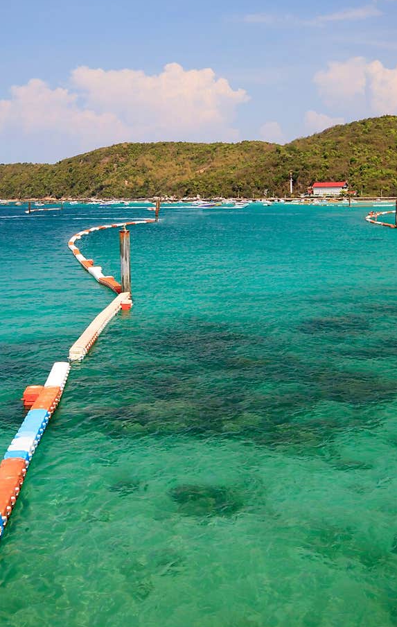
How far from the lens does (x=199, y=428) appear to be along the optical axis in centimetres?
1297

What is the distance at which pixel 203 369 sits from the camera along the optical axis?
56.0ft

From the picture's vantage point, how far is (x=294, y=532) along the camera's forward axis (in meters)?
9.34

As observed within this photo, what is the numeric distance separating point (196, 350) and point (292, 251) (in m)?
35.8

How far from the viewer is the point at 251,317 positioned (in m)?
24.2

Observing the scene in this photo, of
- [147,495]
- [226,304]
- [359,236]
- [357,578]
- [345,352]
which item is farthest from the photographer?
[359,236]

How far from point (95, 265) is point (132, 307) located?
1953 centimetres

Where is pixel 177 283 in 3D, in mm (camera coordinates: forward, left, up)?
(34308, 1277, 1816)

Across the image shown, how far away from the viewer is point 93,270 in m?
38.2

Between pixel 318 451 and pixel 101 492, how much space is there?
435cm

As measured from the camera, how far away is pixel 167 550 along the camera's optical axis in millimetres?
8935

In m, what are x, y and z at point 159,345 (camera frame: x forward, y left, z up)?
(20.00, 1.35, -1.06)

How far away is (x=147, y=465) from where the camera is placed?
37.6 ft

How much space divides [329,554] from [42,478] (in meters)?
5.39

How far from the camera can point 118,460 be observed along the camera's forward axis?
11644 mm

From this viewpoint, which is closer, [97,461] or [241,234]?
[97,461]

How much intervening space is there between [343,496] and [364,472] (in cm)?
103

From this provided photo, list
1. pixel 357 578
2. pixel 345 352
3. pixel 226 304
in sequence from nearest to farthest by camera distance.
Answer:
pixel 357 578 < pixel 345 352 < pixel 226 304

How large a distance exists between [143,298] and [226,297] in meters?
4.20

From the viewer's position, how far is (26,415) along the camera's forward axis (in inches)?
536

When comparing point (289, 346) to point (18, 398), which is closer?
point (18, 398)

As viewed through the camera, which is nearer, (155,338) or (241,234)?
(155,338)

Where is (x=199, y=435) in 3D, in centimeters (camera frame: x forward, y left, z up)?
(1265, -3, -259)
